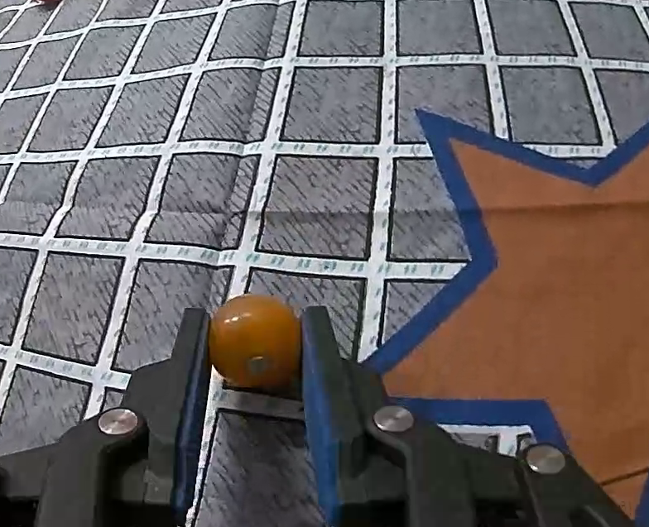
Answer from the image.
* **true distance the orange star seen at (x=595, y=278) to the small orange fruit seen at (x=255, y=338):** 96 mm
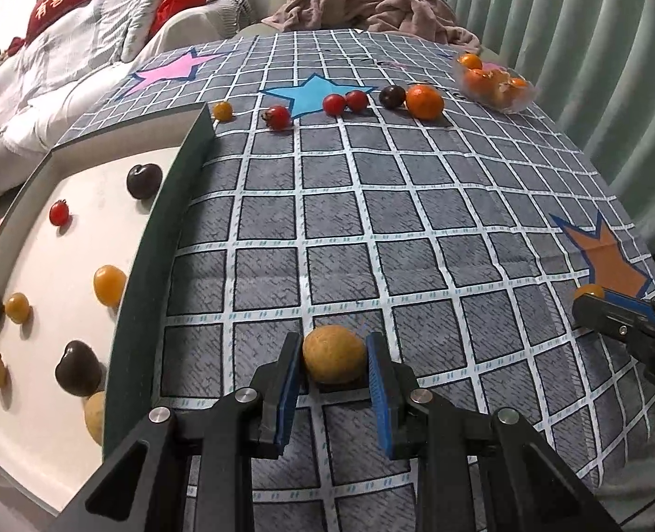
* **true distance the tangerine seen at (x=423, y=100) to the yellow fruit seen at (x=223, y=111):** 189 mm
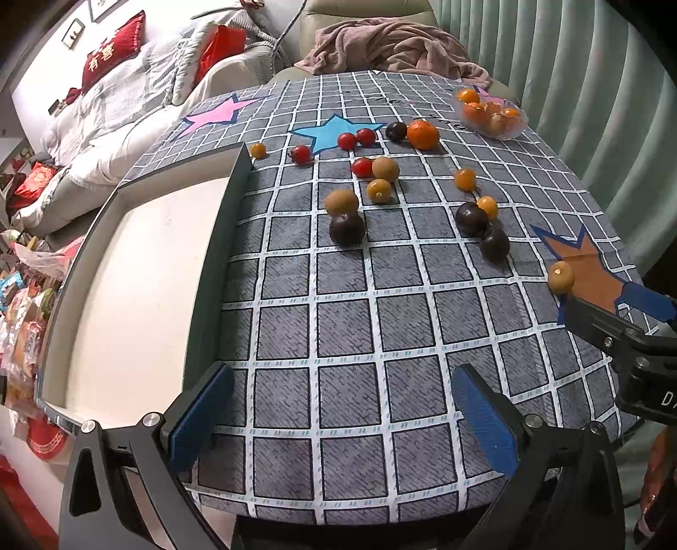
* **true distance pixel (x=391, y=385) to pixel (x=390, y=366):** 12 mm
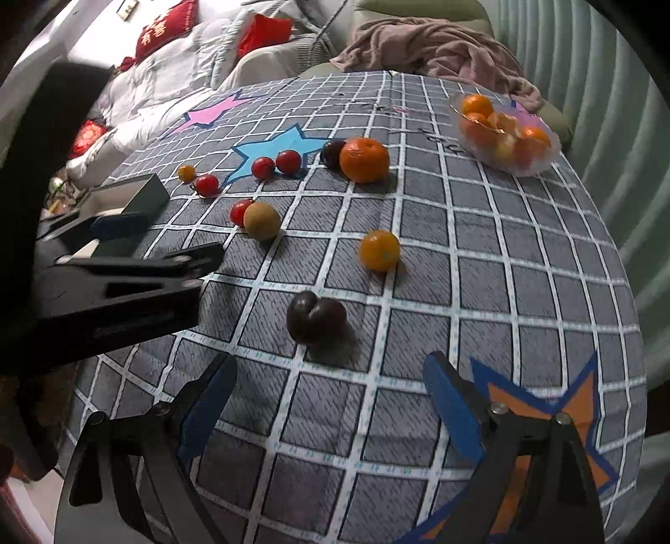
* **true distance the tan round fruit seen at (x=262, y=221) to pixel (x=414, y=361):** 121 mm
